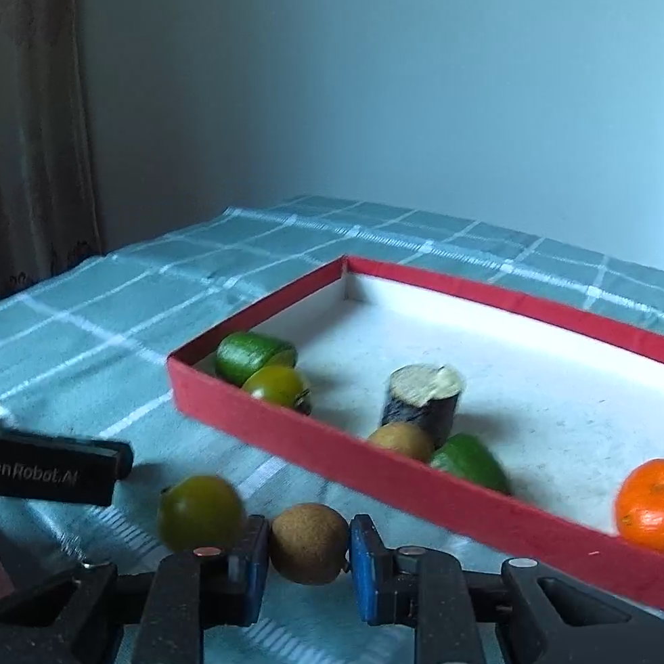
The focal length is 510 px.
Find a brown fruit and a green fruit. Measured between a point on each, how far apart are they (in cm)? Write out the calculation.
Brown fruit: at (307, 543), depth ≈ 12.3 cm
Green fruit: at (202, 510), depth ≈ 17.2 cm
Offset in the image plane ≈ 3.7 cm
Depth offset = 17.2 − 12.3 = 4.9 cm
Distance = √(offset in the image plane² + depth offset²) = √(3.7² + 4.9²) = 6.1 cm
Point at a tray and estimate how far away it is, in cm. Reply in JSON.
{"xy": [574, 397], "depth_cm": 27.2}
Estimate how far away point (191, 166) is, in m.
0.934
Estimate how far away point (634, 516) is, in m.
0.166
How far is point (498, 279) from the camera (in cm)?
44.3
